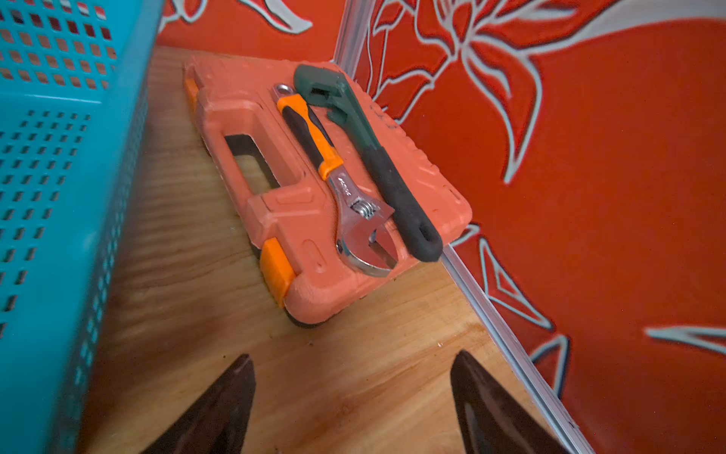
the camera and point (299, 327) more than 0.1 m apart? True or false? true
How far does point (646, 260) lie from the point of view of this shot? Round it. about 0.19 m
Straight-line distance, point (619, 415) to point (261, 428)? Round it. about 0.30 m
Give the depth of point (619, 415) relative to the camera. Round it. about 0.22 m
